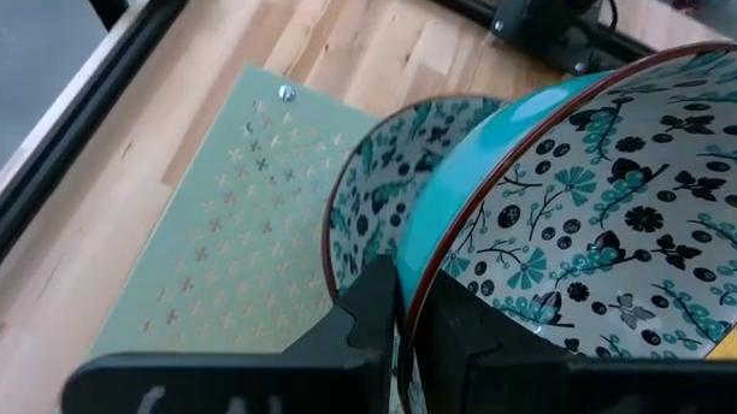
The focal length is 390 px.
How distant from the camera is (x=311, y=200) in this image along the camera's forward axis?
21.4 cm

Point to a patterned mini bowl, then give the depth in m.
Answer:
(609, 195), 0.142 m

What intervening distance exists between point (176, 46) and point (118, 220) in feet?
0.592

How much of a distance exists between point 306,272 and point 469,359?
0.486 feet

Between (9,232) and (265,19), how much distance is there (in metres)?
0.297

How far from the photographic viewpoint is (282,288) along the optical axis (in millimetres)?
195

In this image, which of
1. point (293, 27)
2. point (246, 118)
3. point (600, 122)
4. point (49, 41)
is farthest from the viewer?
point (49, 41)

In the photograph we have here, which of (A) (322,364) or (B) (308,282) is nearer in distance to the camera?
(A) (322,364)

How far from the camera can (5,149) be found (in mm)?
997

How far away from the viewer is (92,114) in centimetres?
33.0

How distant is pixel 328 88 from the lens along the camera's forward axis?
0.405m

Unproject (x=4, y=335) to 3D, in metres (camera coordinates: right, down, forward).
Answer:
(-0.274, 0.096, 0.292)

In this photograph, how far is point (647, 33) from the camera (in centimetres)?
51.3

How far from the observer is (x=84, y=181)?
332 mm

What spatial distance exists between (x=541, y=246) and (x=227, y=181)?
0.516ft

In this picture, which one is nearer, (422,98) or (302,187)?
(302,187)

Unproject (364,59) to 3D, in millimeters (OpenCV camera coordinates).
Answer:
(-5, -160, 423)

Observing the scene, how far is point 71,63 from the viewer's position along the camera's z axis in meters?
1.080
